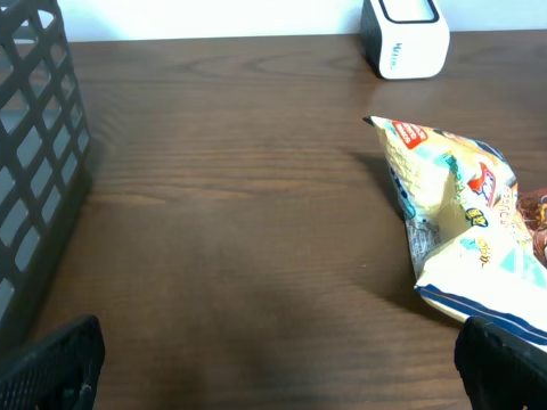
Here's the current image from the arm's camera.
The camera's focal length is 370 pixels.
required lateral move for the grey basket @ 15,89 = left
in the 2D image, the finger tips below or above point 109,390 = above
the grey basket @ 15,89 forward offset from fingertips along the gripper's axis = 12.4 cm
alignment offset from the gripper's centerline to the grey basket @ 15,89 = 13.4 cm to the left / 4.3 cm up
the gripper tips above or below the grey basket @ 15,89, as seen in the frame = below
